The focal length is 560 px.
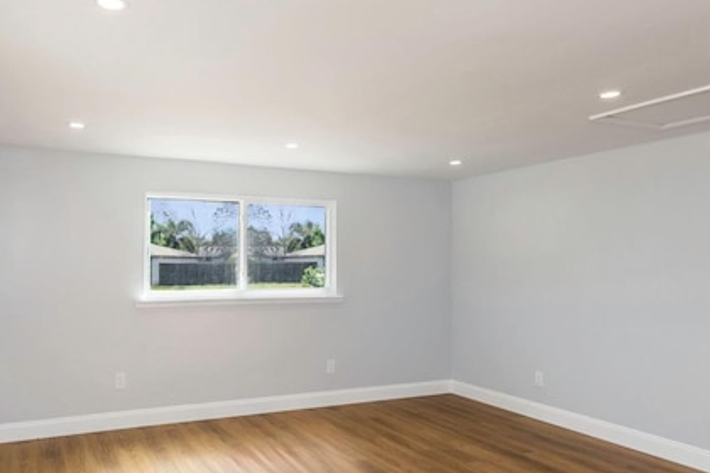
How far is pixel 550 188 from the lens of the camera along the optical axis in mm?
5158

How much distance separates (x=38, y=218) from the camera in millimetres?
4092

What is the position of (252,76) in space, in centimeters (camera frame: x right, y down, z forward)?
(-49, -75, 269)

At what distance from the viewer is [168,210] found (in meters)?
4.72

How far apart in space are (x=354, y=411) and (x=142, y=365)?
6.47ft

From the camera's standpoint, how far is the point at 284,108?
3.23 m

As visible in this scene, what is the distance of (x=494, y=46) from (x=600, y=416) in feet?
11.1

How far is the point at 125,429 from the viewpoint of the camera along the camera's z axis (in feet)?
14.0

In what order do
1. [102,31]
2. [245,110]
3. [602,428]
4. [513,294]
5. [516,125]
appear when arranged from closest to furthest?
[102,31] → [245,110] → [516,125] → [602,428] → [513,294]

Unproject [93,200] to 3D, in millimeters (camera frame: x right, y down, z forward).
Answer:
(-2099, -296, 4324)

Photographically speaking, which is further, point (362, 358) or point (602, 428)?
point (362, 358)

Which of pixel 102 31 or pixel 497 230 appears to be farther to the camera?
pixel 497 230

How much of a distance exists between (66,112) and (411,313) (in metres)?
3.83

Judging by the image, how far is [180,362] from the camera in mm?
4595

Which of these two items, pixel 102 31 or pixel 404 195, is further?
pixel 404 195

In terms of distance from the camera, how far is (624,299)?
4535mm

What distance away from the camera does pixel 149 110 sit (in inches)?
125

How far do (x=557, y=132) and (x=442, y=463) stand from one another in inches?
93.5

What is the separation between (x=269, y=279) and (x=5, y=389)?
7.80 feet

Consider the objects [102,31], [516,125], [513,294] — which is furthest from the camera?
[513,294]

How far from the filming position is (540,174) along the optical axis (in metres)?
5.25

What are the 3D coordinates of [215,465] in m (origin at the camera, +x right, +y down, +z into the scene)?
(-0.94, 1.55, 3.60)

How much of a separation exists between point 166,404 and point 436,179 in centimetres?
349
